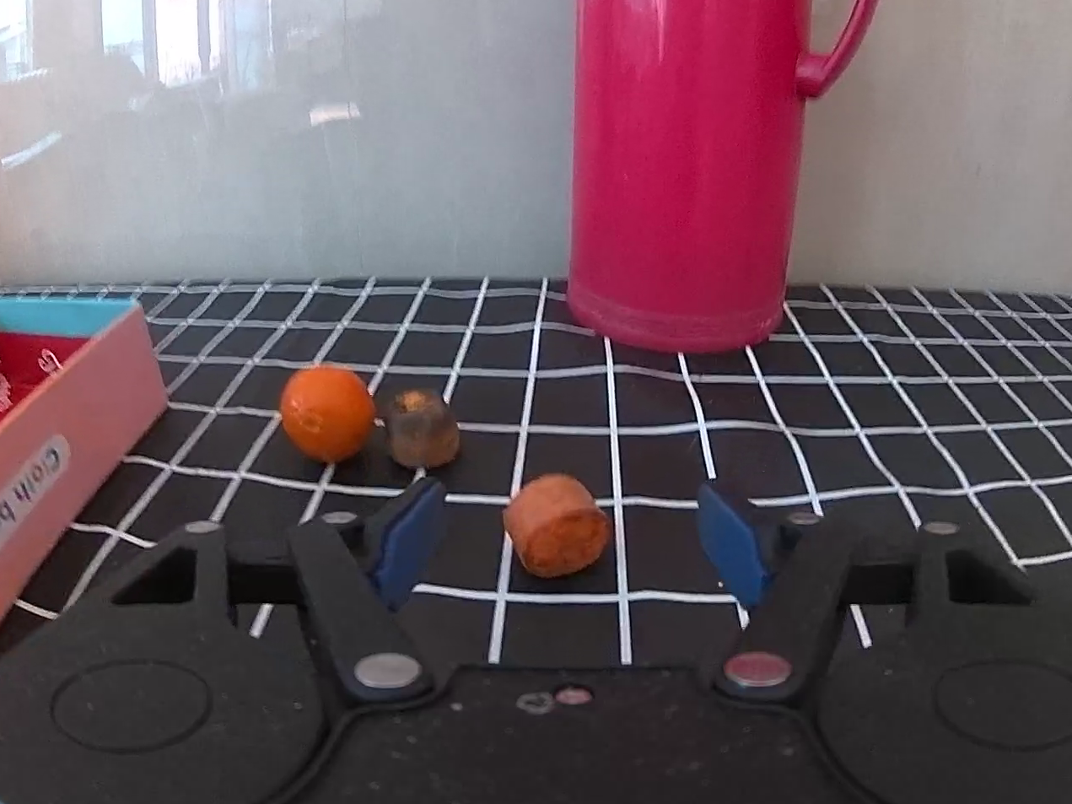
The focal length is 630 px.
If this photo were flipped top to bottom, which half would the tall pink thermos jug appear in, right or left?
right
A robot must accept the correct claim about distance to the camera. Which does it accept: the tall pink thermos jug is nearer or the brown fruit near (554, 520) is nearer?
the brown fruit is nearer
Turn this picture upside down. Is the tangerine near (325, 402) then on the left or right of the brown fruit near (554, 520)?
right
A laser rangefinder at the camera fires one pulse that strikes both the tall pink thermos jug and the brown fruit near (554, 520). Does the reflection off the tall pink thermos jug come back earlier?
no
If something is placed just left of the tangerine near (325, 402) in the picture, is it on the side of the tangerine near (325, 402) that faces the tall pink thermos jug?
no
